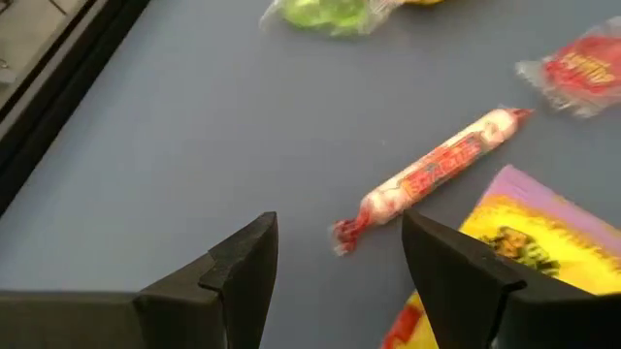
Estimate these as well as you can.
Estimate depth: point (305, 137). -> 0.137 metres
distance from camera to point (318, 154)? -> 0.132 metres
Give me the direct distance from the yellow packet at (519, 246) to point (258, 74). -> 0.132 metres
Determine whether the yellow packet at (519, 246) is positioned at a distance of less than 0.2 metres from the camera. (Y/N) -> Y
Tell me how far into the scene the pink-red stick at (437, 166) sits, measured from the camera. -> 0.112 metres
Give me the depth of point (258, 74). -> 0.157 metres
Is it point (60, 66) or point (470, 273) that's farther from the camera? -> Point (60, 66)
